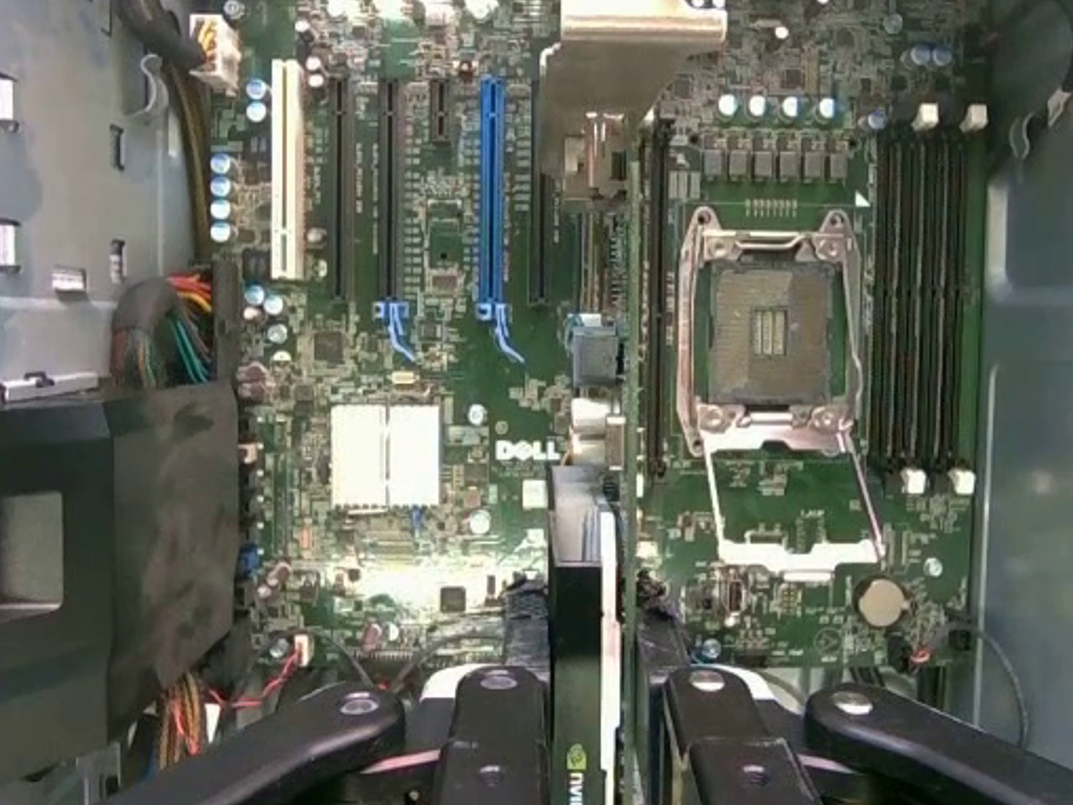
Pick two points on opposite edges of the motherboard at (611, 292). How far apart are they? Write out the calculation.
Real size ≈ 30.3 cm
Edges: (245, 283), (976, 302)
Size in pixels = √((976 − 245)² + (302 − 283)²) = 731 px
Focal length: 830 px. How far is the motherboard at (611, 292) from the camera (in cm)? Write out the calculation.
Distance = focal length × real size ÷ size in pixels = 830 × 30.3 ÷ 731 = 34.4 cm
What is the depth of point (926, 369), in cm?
34.6
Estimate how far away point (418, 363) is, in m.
0.343
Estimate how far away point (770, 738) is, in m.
0.090
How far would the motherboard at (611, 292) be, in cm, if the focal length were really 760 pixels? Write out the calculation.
Distance = focal length × real size ÷ size in pixels = 760 × 30.3 ÷ 731 = 31.5 cm
